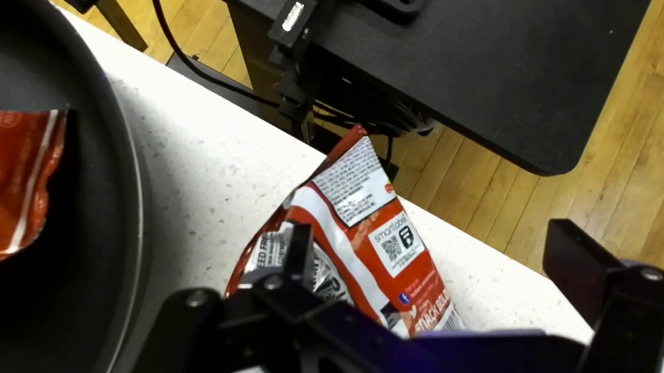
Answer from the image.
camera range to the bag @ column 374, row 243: 20.2 cm
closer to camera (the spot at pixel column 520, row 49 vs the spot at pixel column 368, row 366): the spot at pixel column 368, row 366
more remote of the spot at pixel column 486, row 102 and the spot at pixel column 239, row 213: the spot at pixel column 486, row 102
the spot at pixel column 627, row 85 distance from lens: 121.9 cm
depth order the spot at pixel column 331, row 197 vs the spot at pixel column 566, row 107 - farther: the spot at pixel column 566, row 107
